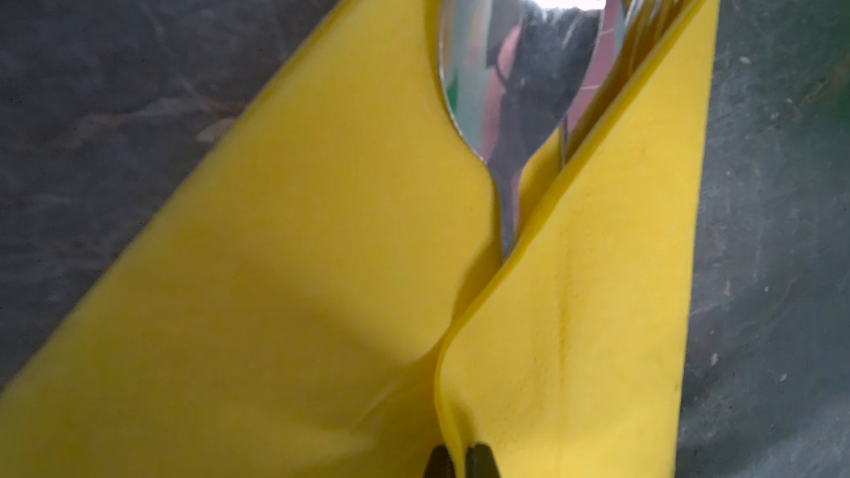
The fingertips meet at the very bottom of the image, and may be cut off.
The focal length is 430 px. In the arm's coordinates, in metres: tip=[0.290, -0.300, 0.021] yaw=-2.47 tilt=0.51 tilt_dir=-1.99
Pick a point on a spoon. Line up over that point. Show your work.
Spoon: at (525, 0)
Where the gripper would land: (441, 456)
Error right in the image ≈ 0.015 m
Error up in the image ≈ 0.091 m
Image right, in the arm's axes = (cos(yaw), sin(yaw)) = (cos(-2.47), sin(-2.47)) = (-0.783, -0.622)
Image up, in the arm's axes = (-sin(yaw), cos(yaw)) = (0.622, -0.783)
Move = error right · image right + error up · image up = 0.015 · (-0.783, -0.622) + 0.091 · (0.622, -0.783) = (0.045, -0.081) m
Goal = tip + move = (0.290, -0.300) + (0.045, -0.081) = (0.335, -0.381) m
Length of the move = √(0.045² + (-0.081)²) = 0.093 m
Lined up already (within 0.02 m)? 0.093 ≥ 0.02, so no
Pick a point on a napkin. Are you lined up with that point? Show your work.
Napkin: at (310, 329)
Where the gripper would land: (441, 456)
Error right in the image ≈ -0.027 m
Error up in the image ≈ 0.035 m
Image right, in the arm's axes = (cos(yaw), sin(yaw)) = (cos(-2.47), sin(-2.47)) = (-0.783, -0.622)
Image up, in the arm's axes = (-sin(yaw), cos(yaw)) = (0.622, -0.783)
Move = error right · image right + error up · image up = -0.027 · (-0.783, -0.622) + 0.035 · (0.622, -0.783) = (0.043, -0.011) m
Goal = tip + move = (0.290, -0.300) + (0.043, -0.011) = (0.333, -0.311) m
Length of the move = √(0.043² + (-0.011)²) = 0.044 m
Lined up (within 0.02 m)? 0.044 ≥ 0.02, so no
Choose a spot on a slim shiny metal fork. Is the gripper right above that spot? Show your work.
Slim shiny metal fork: at (651, 16)
Where the gripper would land: (441, 456)
Error right in the image ≈ 0.055 m
Error up in the image ≈ 0.094 m
Image right, in the arm's axes = (cos(yaw), sin(yaw)) = (cos(-2.47), sin(-2.47)) = (-0.783, -0.622)
Image up, in the arm's axes = (-sin(yaw), cos(yaw)) = (0.622, -0.783)
Move = error right · image right + error up · image up = 0.055 · (-0.783, -0.622) + 0.094 · (0.622, -0.783) = (0.015, -0.108) m
Goal = tip + move = (0.290, -0.300) + (0.015, -0.108) = (0.305, -0.408) m
Length of the move = √(0.015² + (-0.108)²) = 0.109 m
Lined up (within 0.02 m)? 0.109 ≥ 0.02, so no
